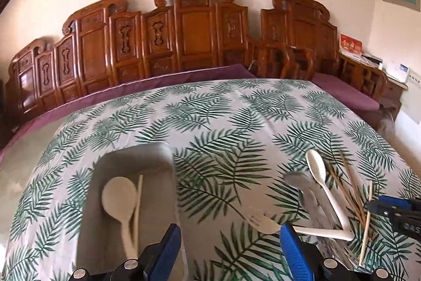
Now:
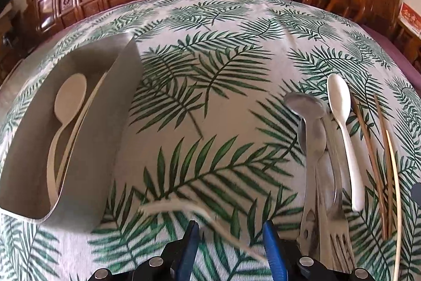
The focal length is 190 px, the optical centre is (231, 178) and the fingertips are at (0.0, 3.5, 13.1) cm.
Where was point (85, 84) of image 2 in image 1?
[133, 187]
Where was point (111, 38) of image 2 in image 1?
[145, 146]
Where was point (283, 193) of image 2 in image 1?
[303, 237]
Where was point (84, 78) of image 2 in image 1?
[130, 182]
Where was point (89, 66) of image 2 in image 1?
[125, 169]
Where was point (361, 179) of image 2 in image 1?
[344, 214]
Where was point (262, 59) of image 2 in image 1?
[259, 152]
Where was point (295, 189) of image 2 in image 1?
[308, 233]
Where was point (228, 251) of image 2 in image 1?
[284, 278]
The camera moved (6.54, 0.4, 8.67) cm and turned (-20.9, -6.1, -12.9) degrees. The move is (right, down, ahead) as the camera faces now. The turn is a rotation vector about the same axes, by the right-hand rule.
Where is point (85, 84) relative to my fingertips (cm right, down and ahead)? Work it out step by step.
Match in image 1: (133, 187)
Lens distortion: too large to triangulate
Depth ≈ 14.6 cm
Right of the camera ≈ -16.4 cm
Down from the camera ≈ -10.5 cm
Offset = (right, down, depth) - fingertips = (-16.4, -10.5, 14.6) - (0.0, 3.5, 13.1) = (-16.4, -14.0, 1.5) cm
Between the fingers? no
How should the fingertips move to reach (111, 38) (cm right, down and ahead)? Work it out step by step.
Match in image 1: (145, 146)
Lens distortion: too large to triangulate
Depth ≈ 14.2 cm
Right of the camera ≈ -14.0 cm
Down from the camera ≈ -16.3 cm
Offset = (right, down, depth) - fingertips = (-14.0, -16.3, 14.2) - (0.0, 3.5, 13.1) = (-14.0, -19.8, 1.1) cm
Between the fingers? no
